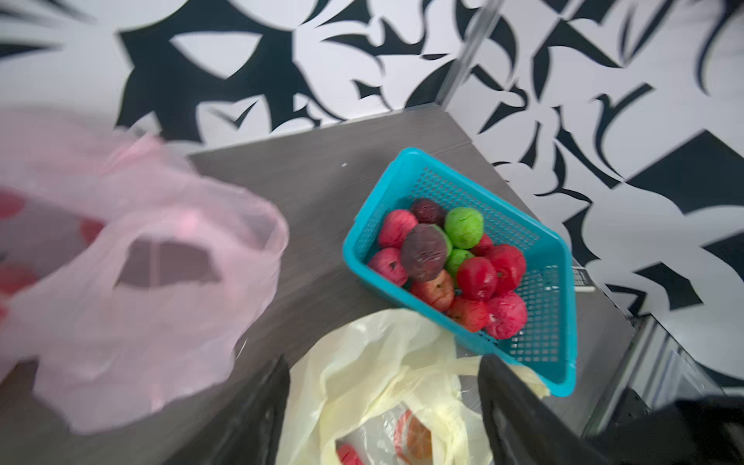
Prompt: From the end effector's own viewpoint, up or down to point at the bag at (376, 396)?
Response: Down

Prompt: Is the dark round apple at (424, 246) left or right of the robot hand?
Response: Right

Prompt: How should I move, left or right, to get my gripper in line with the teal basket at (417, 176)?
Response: Right

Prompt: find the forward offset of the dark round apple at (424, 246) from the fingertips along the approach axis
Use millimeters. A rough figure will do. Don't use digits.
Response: Two hundred fifty-three millimetres

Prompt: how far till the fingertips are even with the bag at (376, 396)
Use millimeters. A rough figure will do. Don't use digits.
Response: Eighty-eight millimetres

